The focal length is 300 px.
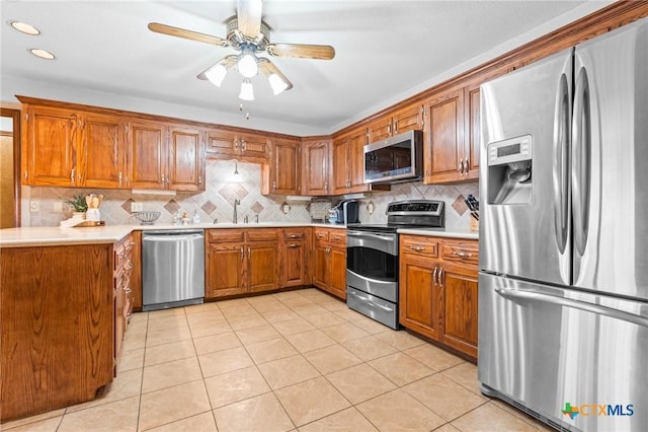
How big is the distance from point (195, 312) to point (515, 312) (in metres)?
2.94

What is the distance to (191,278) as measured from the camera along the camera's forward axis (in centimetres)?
344

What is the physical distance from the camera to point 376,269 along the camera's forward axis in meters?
3.00

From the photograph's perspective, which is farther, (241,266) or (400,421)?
(241,266)

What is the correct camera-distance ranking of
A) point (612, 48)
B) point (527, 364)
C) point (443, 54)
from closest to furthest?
1. point (612, 48)
2. point (527, 364)
3. point (443, 54)

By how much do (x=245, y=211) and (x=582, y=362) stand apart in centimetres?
391

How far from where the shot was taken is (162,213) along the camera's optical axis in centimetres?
383

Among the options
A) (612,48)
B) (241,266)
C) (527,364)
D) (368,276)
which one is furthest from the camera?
(241,266)

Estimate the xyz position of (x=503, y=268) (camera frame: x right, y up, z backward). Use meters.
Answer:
(0.99, -0.29, -1.65)

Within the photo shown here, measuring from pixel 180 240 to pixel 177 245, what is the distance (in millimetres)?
63

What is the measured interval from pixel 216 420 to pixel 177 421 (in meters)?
0.19

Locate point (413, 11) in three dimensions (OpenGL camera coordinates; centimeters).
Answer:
(61, 138, -204)

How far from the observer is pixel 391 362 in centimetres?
215

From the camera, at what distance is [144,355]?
224cm

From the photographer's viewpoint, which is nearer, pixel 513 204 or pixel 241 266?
pixel 513 204

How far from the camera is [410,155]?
2.97 meters

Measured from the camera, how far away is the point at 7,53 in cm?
261

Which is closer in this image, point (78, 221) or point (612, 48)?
point (612, 48)

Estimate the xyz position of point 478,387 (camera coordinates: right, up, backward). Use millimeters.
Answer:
(944, -1049, -1837)

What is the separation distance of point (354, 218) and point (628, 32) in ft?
10.6

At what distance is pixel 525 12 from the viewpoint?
206 centimetres

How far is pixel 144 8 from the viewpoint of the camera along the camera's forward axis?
2010 mm

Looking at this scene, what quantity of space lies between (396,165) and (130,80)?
114 inches
